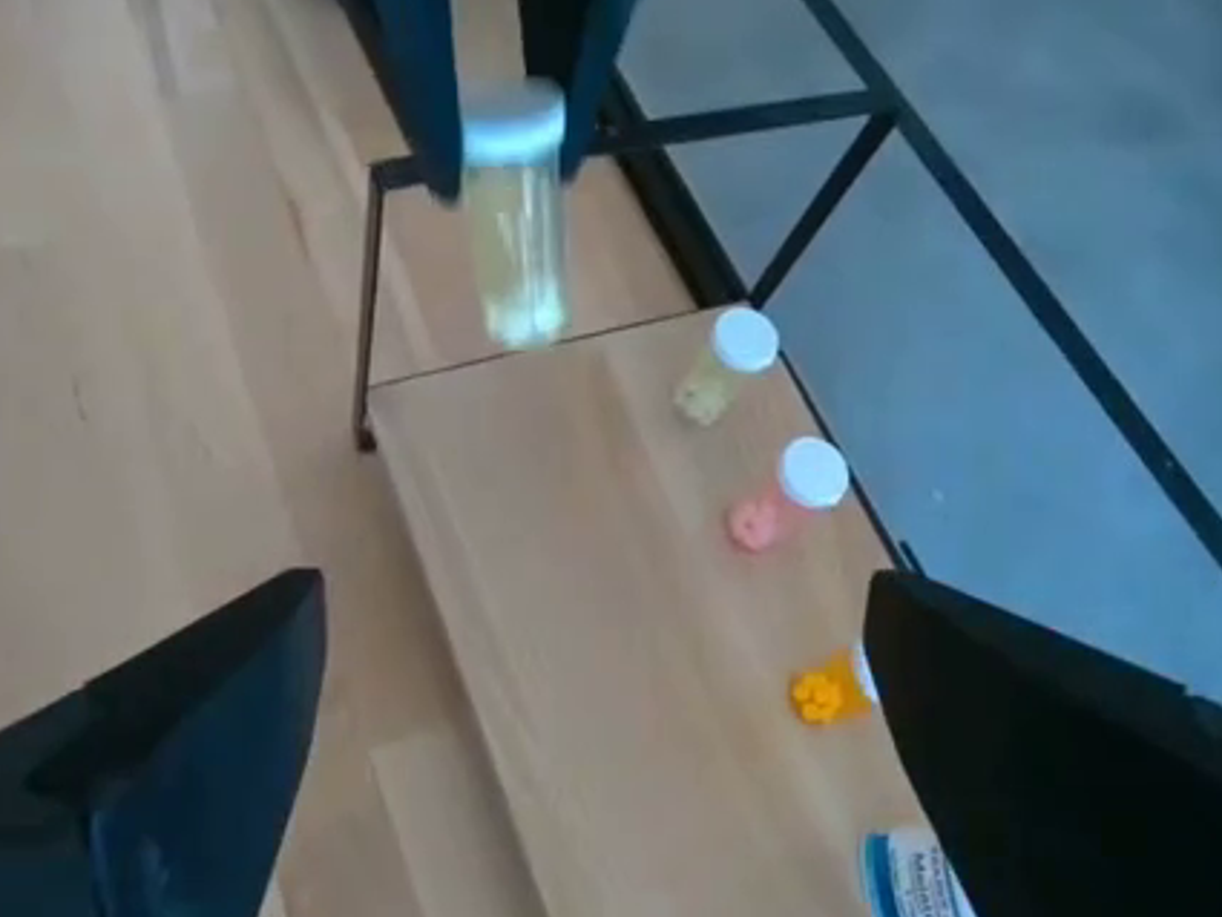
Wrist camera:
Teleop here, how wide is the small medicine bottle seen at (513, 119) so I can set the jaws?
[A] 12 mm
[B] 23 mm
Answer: B
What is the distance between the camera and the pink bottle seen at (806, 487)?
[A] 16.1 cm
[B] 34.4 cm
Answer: B
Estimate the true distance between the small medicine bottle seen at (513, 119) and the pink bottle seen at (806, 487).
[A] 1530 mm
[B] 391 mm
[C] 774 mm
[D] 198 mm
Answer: D
